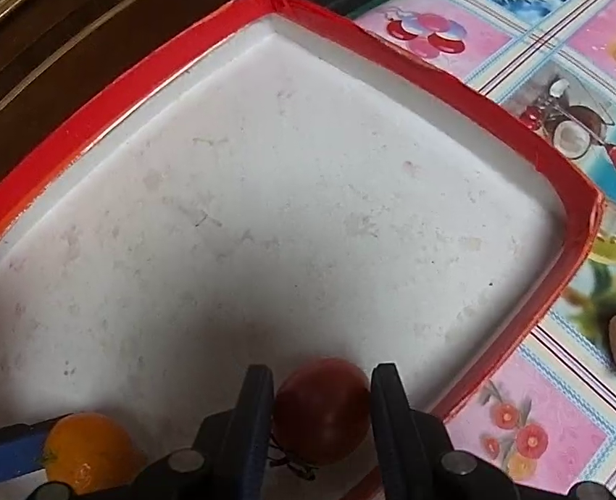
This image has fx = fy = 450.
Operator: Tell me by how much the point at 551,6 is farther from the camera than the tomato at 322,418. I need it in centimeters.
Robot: 10.8 cm
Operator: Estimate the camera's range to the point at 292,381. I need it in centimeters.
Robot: 12.0 cm
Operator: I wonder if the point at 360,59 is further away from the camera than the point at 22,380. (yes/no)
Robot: yes
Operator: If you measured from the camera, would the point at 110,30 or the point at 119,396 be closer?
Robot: the point at 119,396
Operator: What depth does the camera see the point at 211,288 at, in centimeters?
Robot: 16.6 cm
